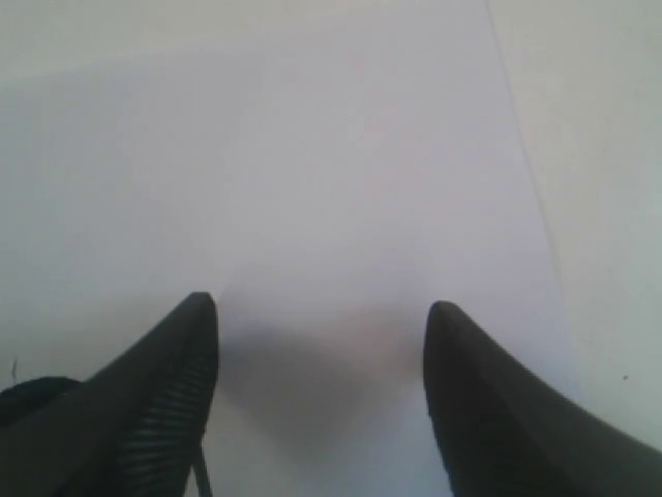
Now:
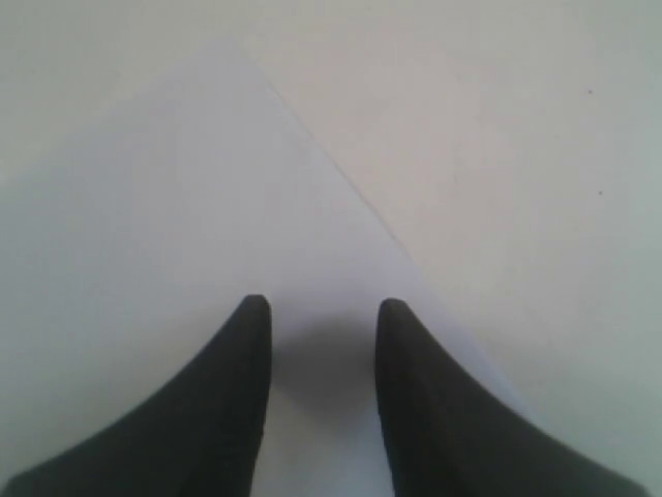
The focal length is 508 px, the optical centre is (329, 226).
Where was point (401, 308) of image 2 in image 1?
on the gripper
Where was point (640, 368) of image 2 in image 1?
out of view
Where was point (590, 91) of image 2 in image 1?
out of view
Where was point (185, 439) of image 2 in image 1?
on the gripper
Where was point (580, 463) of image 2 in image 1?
on the gripper
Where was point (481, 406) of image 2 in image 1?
on the gripper
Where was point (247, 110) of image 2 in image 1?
[402, 39]
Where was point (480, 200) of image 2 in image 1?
[617, 169]
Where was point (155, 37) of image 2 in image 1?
out of view
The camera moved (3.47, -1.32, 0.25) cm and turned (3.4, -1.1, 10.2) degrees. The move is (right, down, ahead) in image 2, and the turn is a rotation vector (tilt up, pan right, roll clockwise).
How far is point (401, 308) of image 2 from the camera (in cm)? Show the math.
Same point in image 1: it moves with the camera, so can't triangulate
Depth ≈ 11.3 cm
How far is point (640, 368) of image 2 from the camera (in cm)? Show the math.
Same point in image 1: out of view, so can't triangulate
Depth ≈ 11.9 cm
